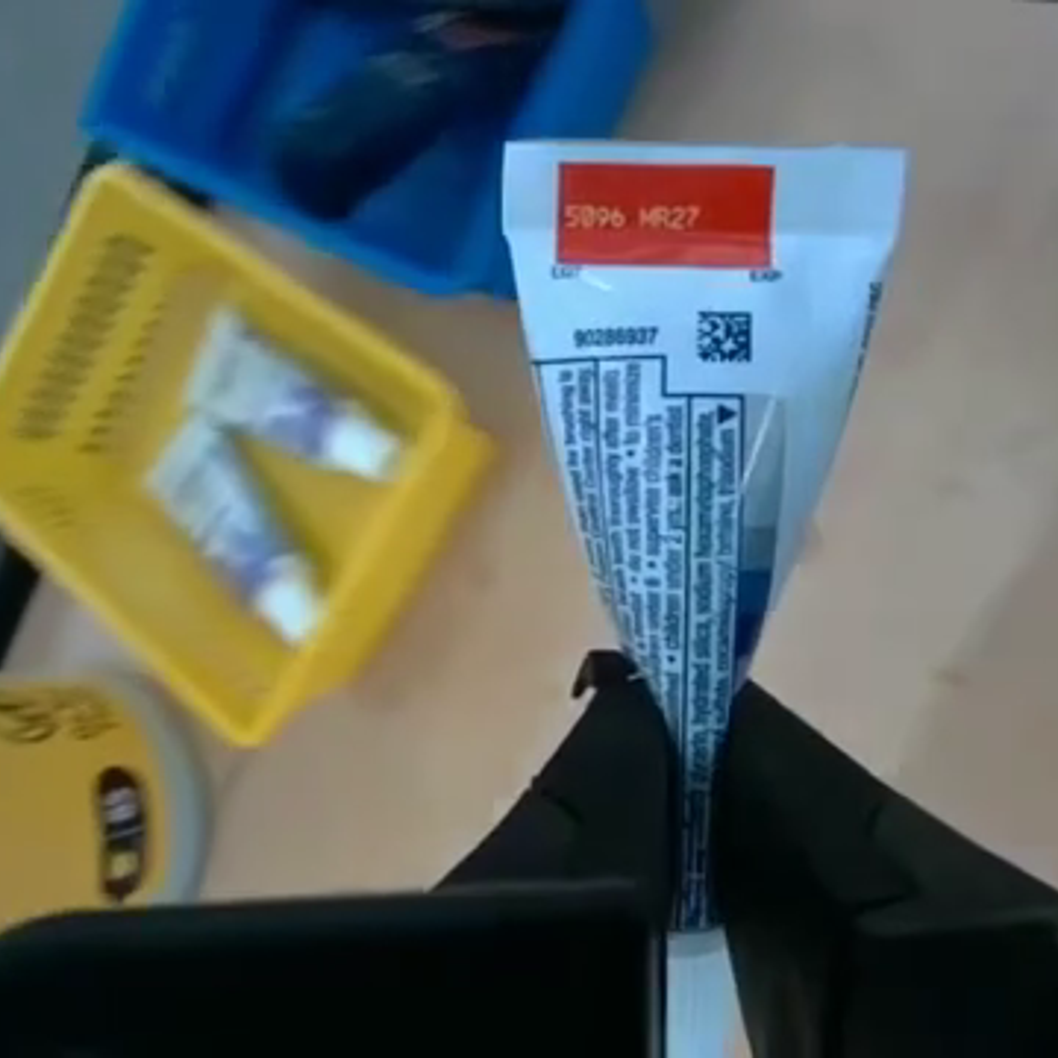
How far off is the small white tube located at column 251, row 392 from the adjacent yellow bin located at column 74, row 415? Give it in centimetres.

6.4 centimetres

How wide should I open the fingers to get around the adjacent yellow bin located at column 74, row 415? Give it in centimetres.

15.0 centimetres

